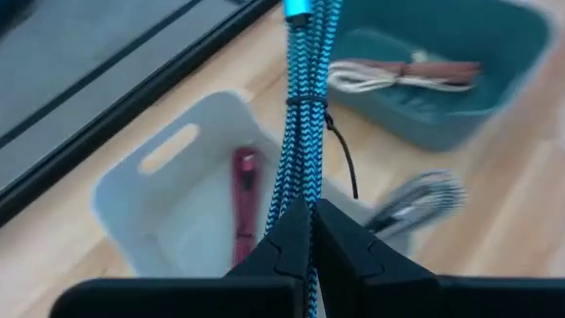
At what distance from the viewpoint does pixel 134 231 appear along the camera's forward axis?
0.884 ft

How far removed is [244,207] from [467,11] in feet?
0.937

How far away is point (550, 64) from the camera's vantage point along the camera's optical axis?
13.51 inches

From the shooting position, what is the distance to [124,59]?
1641 millimetres

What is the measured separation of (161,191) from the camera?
0.284m

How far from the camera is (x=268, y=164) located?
0.297 metres

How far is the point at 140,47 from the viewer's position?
1.680 m

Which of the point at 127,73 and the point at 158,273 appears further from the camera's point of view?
the point at 127,73

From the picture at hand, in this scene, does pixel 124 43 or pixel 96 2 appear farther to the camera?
pixel 96 2

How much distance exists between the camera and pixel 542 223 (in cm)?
25.9

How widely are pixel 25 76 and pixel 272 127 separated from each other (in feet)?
6.207

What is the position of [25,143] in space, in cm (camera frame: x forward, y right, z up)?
(143.0, -117.2, 6.9)

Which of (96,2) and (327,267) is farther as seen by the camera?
(96,2)

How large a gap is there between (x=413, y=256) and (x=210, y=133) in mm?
202

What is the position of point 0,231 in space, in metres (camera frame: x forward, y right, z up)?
(0.310, -0.280, -0.072)

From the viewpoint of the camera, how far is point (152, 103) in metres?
0.379

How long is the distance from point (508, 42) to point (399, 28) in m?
0.114
